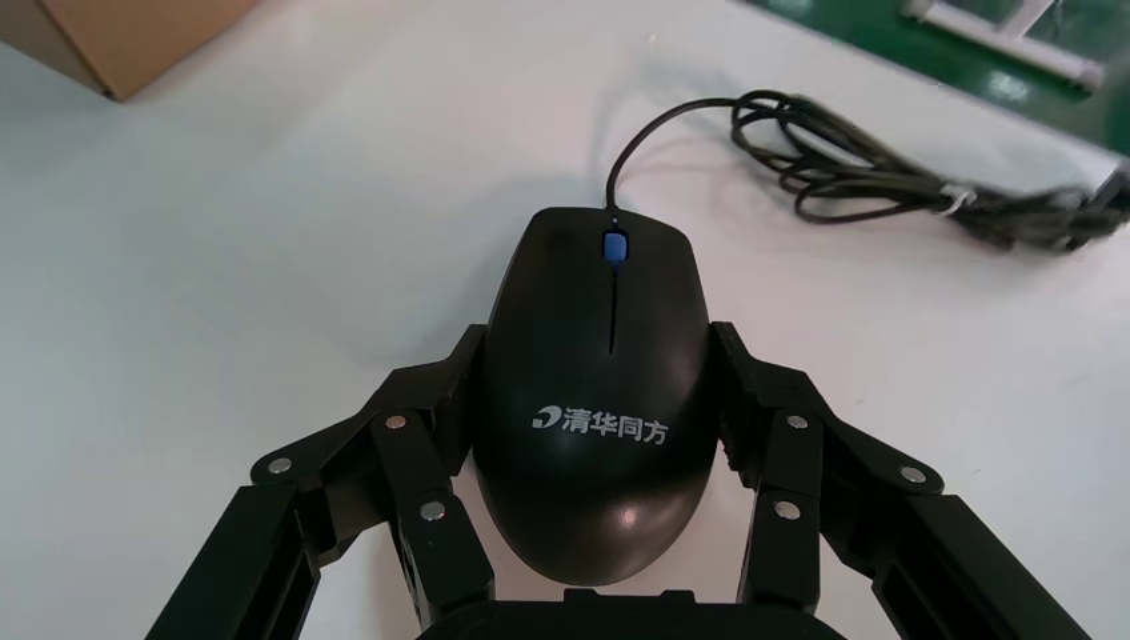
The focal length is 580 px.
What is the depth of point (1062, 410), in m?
0.197
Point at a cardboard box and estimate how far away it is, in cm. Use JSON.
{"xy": [111, 43], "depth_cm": 20.4}
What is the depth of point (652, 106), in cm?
25.1
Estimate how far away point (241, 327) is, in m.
0.177
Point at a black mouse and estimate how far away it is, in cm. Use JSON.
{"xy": [594, 443], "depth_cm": 12.1}
